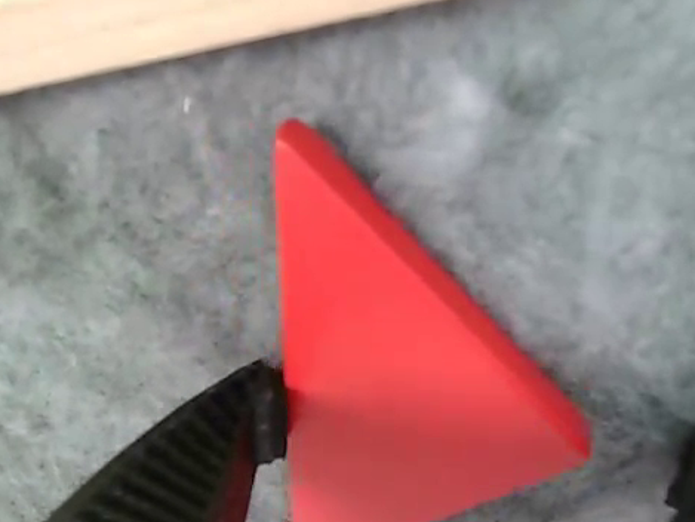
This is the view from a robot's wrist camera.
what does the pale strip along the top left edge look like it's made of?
looks like wood
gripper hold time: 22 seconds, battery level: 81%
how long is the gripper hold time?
the gripper hold time is 22 seconds.
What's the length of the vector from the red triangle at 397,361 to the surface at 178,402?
around 5.3 centimetres
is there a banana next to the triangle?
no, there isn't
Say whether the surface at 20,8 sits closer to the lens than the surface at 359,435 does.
yes
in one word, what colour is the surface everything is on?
grey
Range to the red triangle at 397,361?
around 11.1 centimetres
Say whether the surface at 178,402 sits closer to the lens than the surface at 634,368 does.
no
